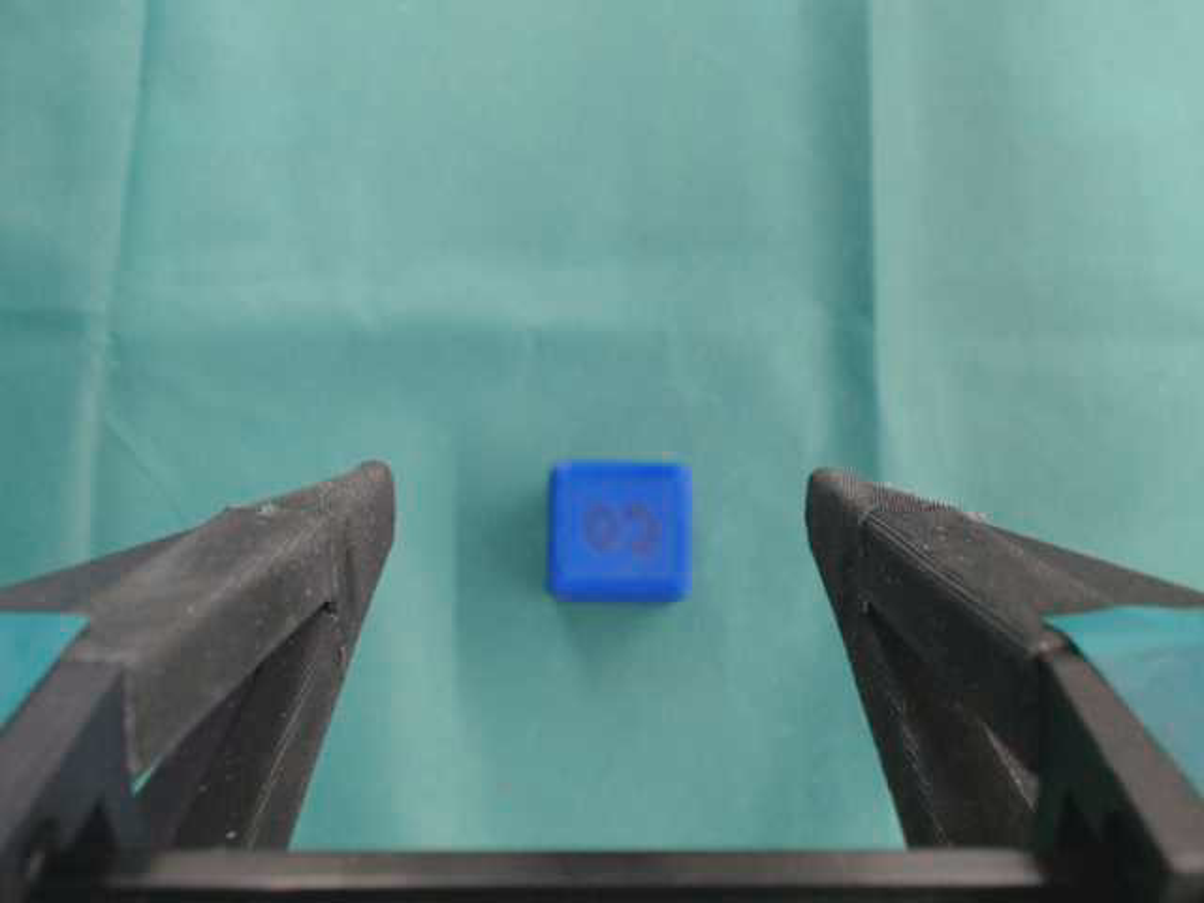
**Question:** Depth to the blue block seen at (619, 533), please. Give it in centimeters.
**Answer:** 32.3 cm.

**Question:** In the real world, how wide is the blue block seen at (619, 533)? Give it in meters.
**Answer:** 0.038 m.

